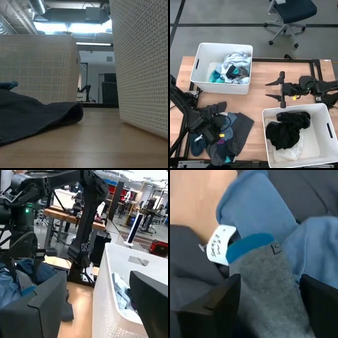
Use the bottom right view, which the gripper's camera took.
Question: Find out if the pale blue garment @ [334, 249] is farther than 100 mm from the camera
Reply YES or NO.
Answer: YES.

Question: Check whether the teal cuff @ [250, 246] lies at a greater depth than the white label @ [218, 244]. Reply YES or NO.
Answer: NO.

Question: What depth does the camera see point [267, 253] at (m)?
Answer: 0.115 m.

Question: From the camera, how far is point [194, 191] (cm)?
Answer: 23.2 cm.

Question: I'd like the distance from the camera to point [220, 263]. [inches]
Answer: 7.3 in.

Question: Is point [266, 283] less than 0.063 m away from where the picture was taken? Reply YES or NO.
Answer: NO.

